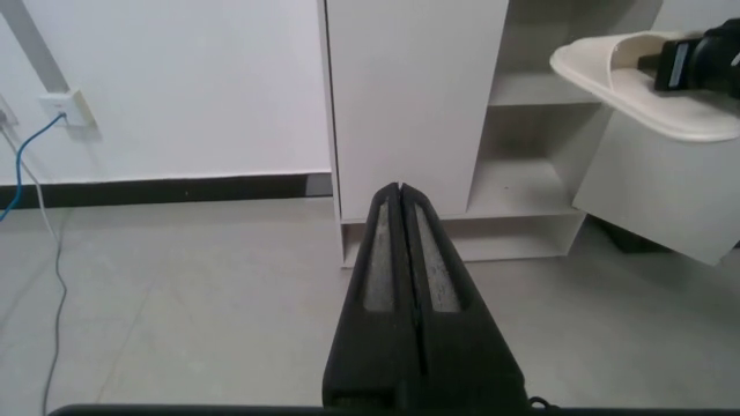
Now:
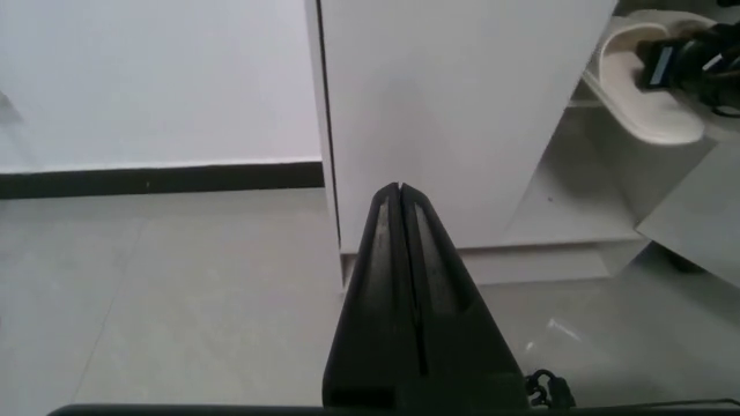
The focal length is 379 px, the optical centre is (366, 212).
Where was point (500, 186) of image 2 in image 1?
[456, 161]
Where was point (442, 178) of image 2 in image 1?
[413, 153]
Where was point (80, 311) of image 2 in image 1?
[132, 284]
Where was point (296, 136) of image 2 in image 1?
[307, 151]
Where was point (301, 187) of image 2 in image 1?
[310, 195]
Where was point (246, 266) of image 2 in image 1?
[266, 251]
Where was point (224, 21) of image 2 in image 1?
[260, 62]
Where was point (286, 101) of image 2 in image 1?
[301, 121]
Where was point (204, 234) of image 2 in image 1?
[231, 229]
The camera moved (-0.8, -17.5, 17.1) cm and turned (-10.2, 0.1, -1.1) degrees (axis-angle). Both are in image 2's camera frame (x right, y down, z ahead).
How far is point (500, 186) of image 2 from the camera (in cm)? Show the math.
Match in image 1: (456, 161)
Lens distortion: small
With the camera's turn undone = (456, 161) rotated by (10.2, -0.1, 1.1) degrees = (461, 92)
Disparity in y = 92 − 186 = -94 px
Pixels from centre = 92 − 212 = -120 px
Depth = (focal length × move down − pixels from centre × move ahead) ÷ disparity = (379 × (-17.5) − (-120) × 17.1) ÷ (-94) = (-6632.5 − (-2052)) ÷ (-94) = -4580.5 ÷ (-94) = 48.7 cm
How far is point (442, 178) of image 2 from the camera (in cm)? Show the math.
Match in image 1: (413, 153)
Lens distortion: small
With the camera's turn undone = (413, 153) rotated by (10.2, -0.1, 1.1) degrees = (416, 82)
Disparity in y = 82 − 178 = -96 px
Pixels from centre = 82 − 212 = -130 px
Depth = (focal length × move down − pixels from centre × move ahead) ÷ disparity = (379 × (-17.5) − (-130) × 17.1) ÷ (-96) = (-6632.5 − (-2223)) ÷ (-96) = -4409.5 ÷ (-96) = 45.9 cm
